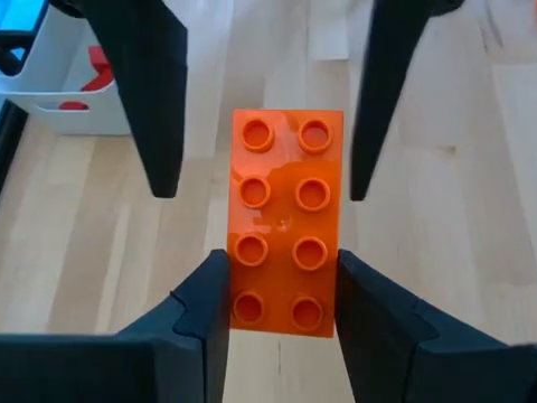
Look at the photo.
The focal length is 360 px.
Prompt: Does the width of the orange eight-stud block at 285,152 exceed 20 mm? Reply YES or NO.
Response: YES

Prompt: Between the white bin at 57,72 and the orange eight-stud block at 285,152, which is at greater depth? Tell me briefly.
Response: The white bin, by depth.

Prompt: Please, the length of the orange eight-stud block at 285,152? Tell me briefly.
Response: close to 67 mm

